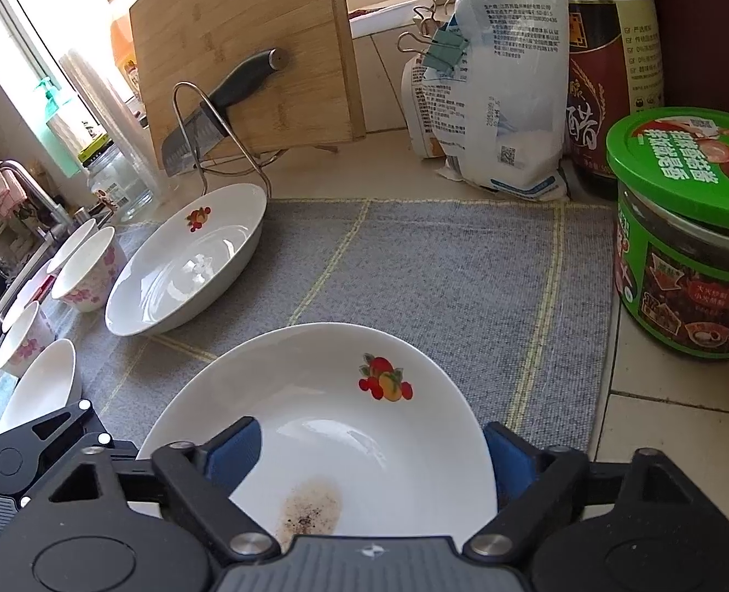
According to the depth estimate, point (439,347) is 200 mm from the camera.
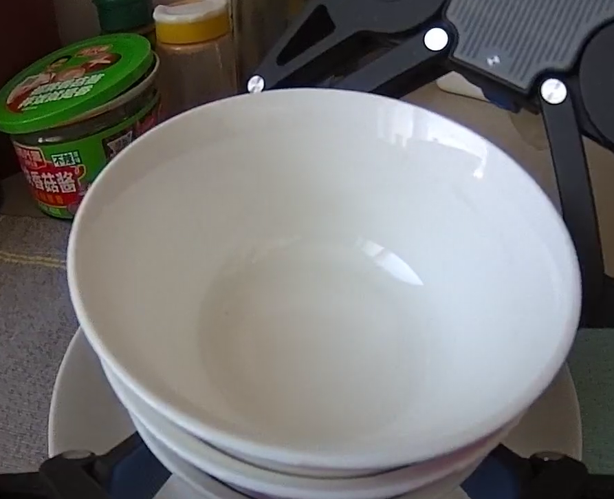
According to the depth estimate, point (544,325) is 95 mm from the camera.
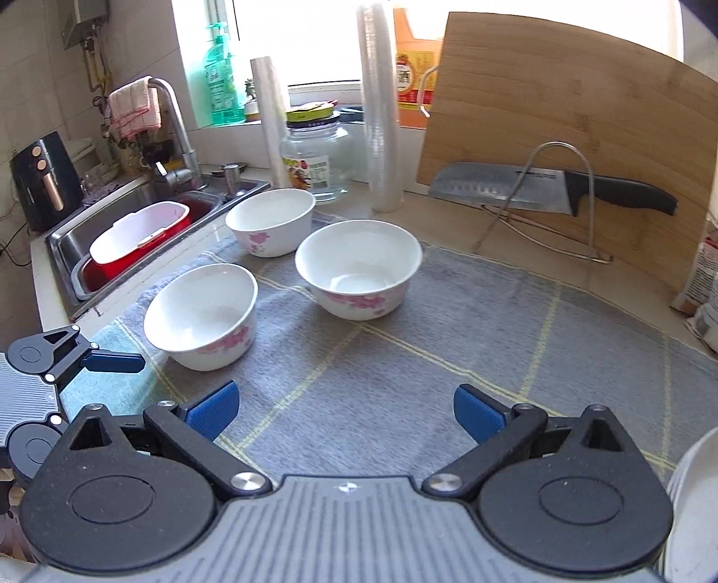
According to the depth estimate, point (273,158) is 542 mm from the camera.
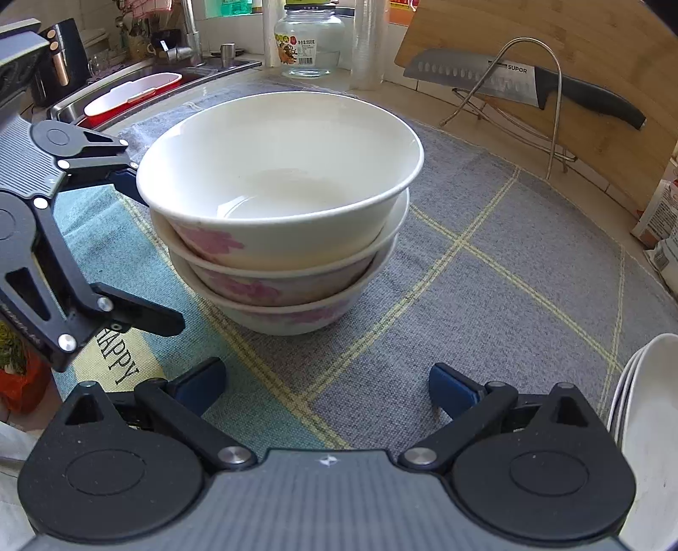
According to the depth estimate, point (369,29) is 325 mm from the camera.
